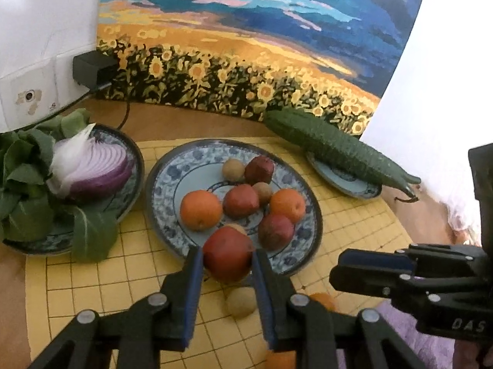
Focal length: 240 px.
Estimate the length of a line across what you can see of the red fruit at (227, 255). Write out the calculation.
Real span ≈ 3.0 cm
Opposite edges: (215, 278), (240, 232)
Apparent span = √((240 − 215)² + (278 − 232)²) = 52 px
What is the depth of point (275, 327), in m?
0.068
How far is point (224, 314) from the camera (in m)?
0.164
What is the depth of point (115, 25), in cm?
25.3
